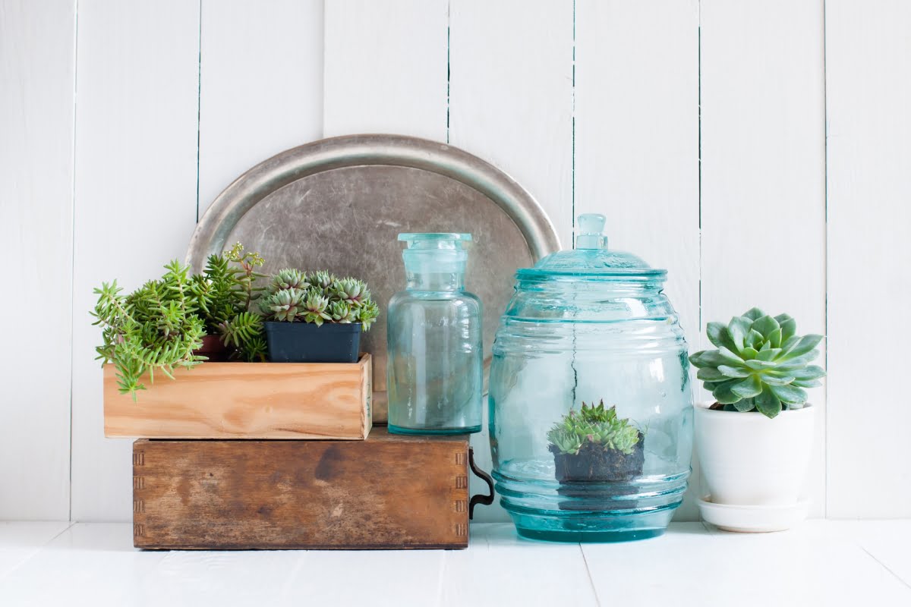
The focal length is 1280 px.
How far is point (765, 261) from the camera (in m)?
1.26
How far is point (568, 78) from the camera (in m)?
1.26
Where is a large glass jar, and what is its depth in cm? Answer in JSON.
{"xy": [574, 370], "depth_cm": 117.4}
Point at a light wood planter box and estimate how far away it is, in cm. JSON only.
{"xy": [246, 401], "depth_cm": 111.4}
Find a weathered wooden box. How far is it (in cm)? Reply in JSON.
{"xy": [302, 493], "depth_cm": 111.7}
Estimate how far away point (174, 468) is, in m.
1.11
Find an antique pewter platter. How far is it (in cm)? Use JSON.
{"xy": [370, 217], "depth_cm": 125.1}
